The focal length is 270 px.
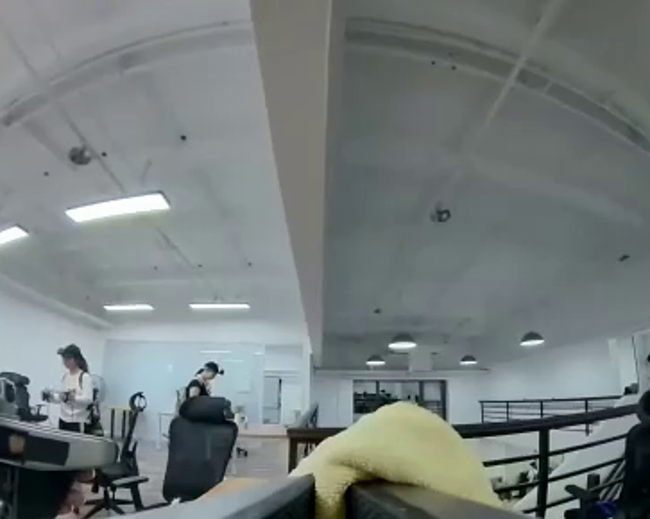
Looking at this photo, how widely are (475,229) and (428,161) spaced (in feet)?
5.016

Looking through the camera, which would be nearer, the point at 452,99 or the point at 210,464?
the point at 210,464

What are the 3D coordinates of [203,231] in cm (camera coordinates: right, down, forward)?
(-195.2, -51.0, 430.2)

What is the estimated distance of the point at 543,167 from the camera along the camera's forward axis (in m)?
2.651

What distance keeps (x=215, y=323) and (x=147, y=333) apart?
5.560 ft

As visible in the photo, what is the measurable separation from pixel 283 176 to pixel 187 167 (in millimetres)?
2440

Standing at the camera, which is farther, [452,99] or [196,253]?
[196,253]

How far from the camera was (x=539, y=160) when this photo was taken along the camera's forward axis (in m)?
2.590

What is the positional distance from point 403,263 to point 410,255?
30.0 centimetres

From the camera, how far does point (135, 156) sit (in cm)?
285.8

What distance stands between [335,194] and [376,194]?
1.655 ft

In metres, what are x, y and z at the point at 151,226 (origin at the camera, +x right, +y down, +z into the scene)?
(-2.753, -0.654, 4.063)

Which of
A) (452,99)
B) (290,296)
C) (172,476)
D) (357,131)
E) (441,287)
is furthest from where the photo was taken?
(290,296)

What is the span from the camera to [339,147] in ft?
9.453

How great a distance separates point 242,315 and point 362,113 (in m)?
4.924

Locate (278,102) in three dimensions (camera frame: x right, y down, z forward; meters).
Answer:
(-0.165, -0.570, 0.966)

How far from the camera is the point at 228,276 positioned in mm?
5654

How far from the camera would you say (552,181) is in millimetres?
2787

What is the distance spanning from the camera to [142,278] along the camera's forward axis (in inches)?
214.74

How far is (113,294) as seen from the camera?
5.610 m

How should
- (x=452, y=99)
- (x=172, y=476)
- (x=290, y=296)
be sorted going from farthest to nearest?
(x=290, y=296)
(x=452, y=99)
(x=172, y=476)

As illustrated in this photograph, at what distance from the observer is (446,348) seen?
22.216ft

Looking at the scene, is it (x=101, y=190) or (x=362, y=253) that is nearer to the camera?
(x=101, y=190)
